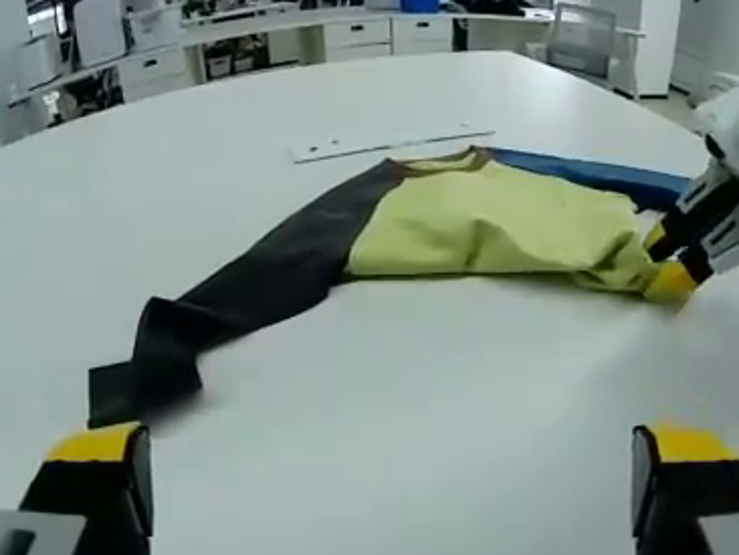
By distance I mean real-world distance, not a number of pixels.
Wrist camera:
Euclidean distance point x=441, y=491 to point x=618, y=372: 14.8 centimeters
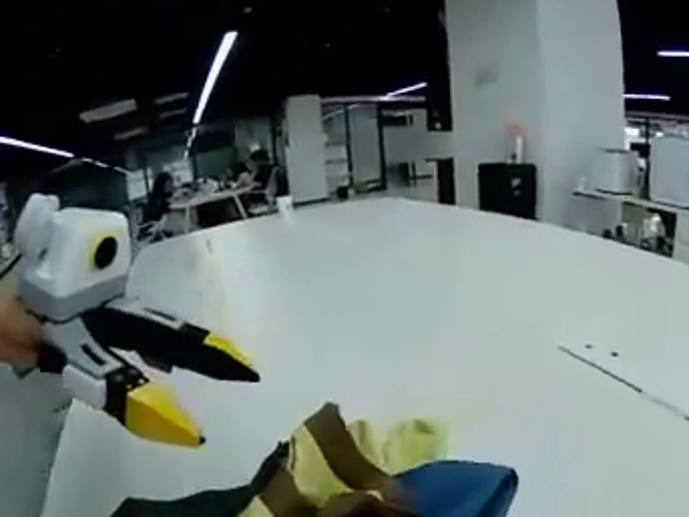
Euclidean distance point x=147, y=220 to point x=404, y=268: 512.2 centimeters
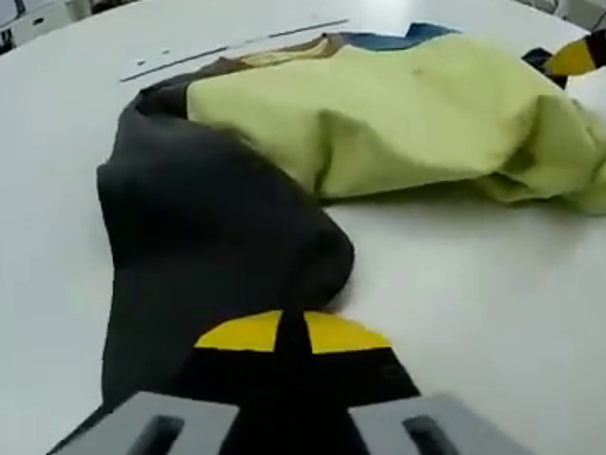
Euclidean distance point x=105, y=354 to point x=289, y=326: 8.4 centimeters
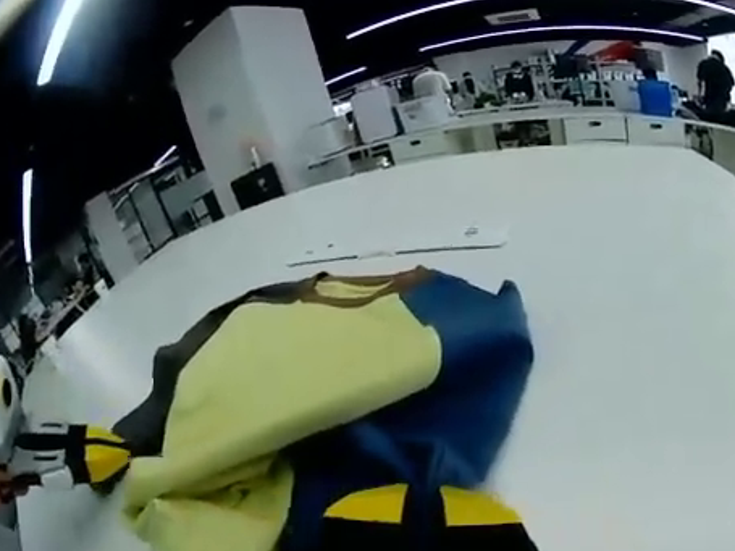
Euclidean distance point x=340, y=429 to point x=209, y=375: 12.1 centimeters
